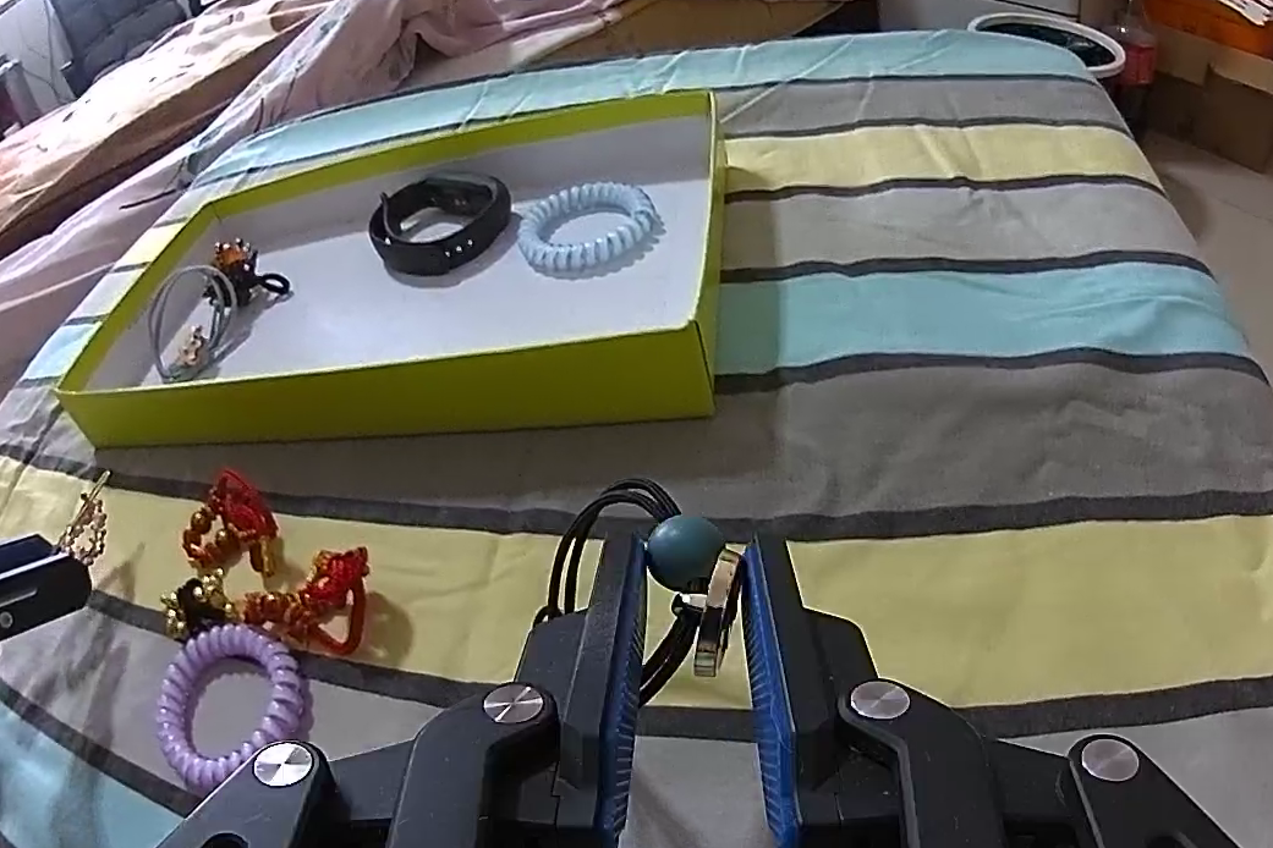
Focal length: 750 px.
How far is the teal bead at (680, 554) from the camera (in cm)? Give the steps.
Actual size ≈ 1.3 cm
Edge pixels: (667, 587), (696, 516)
Size in pixels = √((696 − 667)² + (587 − 516)²) = 77 px
Depth = focal length × actual size / size in pixels = 750 × 1.3 / 77 = 12.7 cm
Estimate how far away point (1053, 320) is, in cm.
21.0
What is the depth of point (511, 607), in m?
0.18
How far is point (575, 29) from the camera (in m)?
0.91
